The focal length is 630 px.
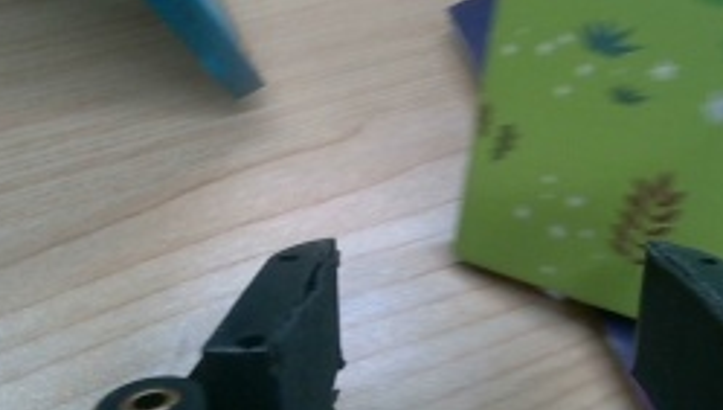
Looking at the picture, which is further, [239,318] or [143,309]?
[143,309]

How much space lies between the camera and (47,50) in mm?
166

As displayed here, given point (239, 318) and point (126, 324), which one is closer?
point (239, 318)

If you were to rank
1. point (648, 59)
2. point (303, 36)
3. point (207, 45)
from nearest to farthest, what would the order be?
point (648, 59) < point (207, 45) < point (303, 36)

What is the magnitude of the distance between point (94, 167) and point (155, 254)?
1.08 inches

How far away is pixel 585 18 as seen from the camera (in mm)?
116

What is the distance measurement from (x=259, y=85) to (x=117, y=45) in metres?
0.044

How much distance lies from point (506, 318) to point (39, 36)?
13.4 centimetres

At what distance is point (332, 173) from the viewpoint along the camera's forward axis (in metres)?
0.148

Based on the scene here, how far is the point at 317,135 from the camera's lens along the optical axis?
0.508 ft

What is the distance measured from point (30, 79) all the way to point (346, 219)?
8.3cm

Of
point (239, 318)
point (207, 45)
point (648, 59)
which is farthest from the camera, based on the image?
point (207, 45)

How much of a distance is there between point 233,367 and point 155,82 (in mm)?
109

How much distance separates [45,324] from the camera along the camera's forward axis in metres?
0.123

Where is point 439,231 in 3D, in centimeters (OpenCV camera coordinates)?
(1.8, 0.6, 14.0)

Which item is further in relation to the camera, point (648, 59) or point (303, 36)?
point (303, 36)

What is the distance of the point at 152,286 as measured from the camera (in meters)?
0.128

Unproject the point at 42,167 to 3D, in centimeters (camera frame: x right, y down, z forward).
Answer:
(-6.8, -0.8, 14.5)

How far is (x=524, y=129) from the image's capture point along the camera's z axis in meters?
0.124

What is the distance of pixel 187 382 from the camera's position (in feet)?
0.229

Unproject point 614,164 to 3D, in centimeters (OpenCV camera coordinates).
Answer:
(4.9, -0.8, 11.8)

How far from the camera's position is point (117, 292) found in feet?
0.418
